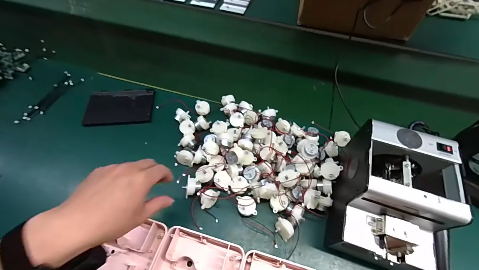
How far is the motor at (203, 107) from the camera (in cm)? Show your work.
Opposite edges: (202, 100), (202, 115)
True size: about 3.5 cm
Size in the image = 115 - 100 = 15 px
Focal length: about 220 px
Distance = focal length * true size / size in the image = 220 * 3.5 / 15 = 51.3 cm
